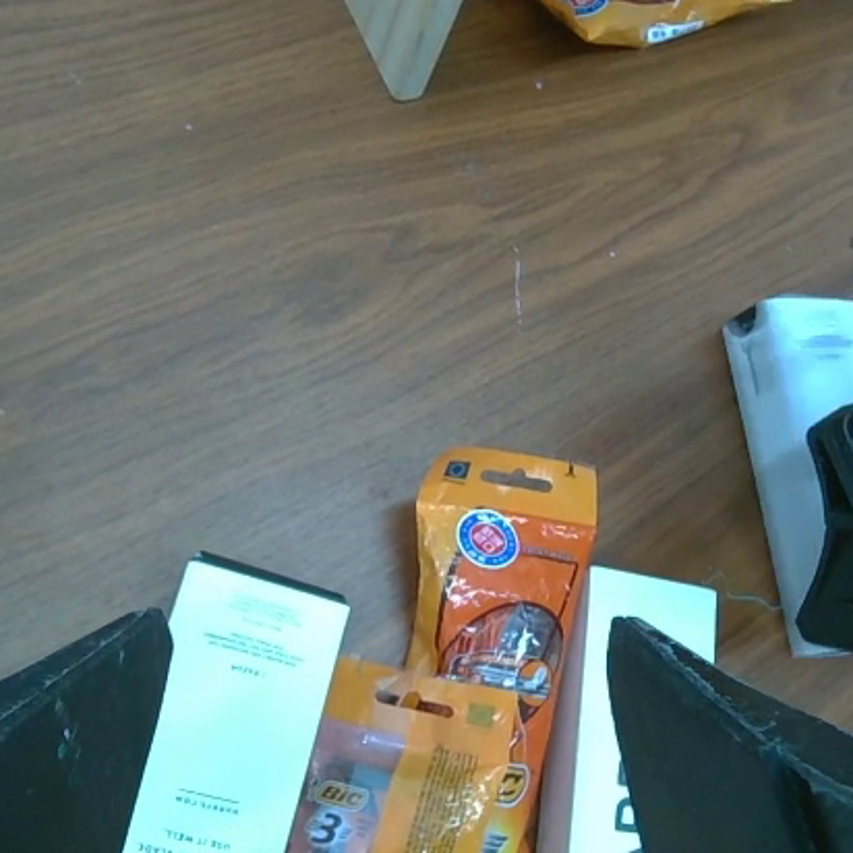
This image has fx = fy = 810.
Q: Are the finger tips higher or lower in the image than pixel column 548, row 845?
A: higher
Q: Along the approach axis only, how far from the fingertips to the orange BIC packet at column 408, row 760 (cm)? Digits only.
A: 3.8
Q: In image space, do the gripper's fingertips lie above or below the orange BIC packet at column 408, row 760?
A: above
